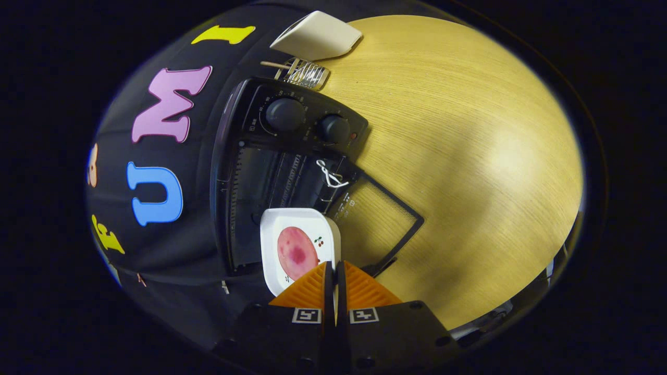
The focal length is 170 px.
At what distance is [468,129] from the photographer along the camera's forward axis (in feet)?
0.48

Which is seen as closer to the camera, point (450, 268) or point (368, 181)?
point (450, 268)

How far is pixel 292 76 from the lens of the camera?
1.052 feet

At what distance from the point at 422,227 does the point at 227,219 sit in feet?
0.82

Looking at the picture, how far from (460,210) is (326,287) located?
173mm

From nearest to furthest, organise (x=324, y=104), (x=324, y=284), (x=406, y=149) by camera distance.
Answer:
(x=324, y=284) < (x=324, y=104) < (x=406, y=149)

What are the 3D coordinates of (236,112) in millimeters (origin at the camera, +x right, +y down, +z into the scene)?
(-92, -85, 117)

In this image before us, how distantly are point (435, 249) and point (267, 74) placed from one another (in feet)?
2.65

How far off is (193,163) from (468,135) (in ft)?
2.71

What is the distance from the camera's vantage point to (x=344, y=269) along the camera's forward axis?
0.13 m

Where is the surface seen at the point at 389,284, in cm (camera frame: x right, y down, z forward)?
(8.1, 16.3, 22.6)

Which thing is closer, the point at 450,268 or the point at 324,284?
the point at 324,284

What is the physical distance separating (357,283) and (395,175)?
171 millimetres

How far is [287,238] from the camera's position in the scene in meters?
0.20

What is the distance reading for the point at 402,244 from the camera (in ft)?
0.70

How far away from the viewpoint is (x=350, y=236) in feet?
0.92

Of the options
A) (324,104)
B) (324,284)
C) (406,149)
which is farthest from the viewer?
(406,149)

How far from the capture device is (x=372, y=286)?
99 millimetres

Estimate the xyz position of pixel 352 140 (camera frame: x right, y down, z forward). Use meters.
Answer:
(0.020, -0.085, 0.223)

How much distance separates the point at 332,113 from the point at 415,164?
0.13 m

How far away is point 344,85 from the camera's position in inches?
10.79

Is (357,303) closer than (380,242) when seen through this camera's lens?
Yes

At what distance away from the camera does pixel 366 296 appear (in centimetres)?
8.6
